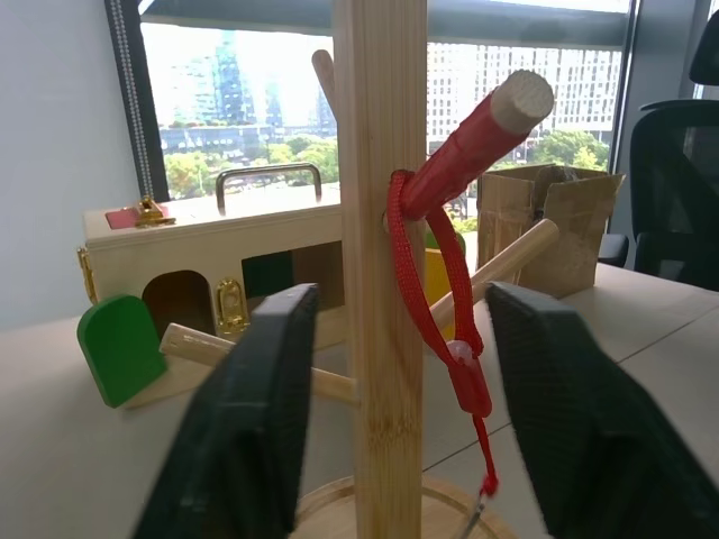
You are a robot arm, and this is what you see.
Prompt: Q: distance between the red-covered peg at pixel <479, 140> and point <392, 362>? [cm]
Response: 7.7 cm

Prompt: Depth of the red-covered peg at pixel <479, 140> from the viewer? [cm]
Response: 8.0 cm

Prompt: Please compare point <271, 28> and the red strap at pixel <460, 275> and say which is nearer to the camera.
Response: the red strap at pixel <460, 275>

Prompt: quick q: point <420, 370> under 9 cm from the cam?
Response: no

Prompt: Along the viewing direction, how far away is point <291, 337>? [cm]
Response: 8.2 cm

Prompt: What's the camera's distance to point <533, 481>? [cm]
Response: 8.0 cm

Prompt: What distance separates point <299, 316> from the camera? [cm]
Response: 9.9 cm

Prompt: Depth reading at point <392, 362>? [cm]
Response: 13.6 cm

